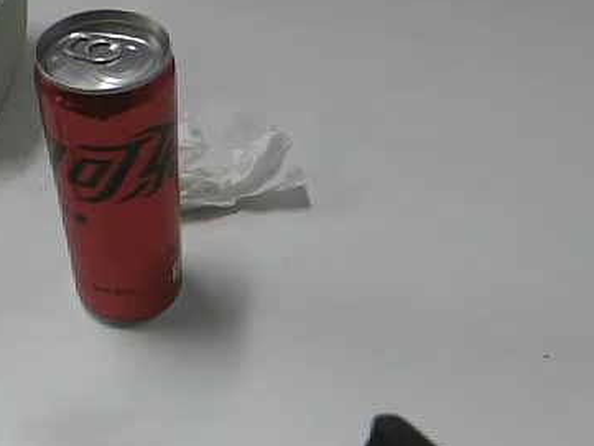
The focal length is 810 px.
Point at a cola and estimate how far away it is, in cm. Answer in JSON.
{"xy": [111, 167], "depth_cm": 32.2}
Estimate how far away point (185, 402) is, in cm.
37.5
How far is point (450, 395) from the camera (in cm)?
37.4
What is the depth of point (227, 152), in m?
0.472
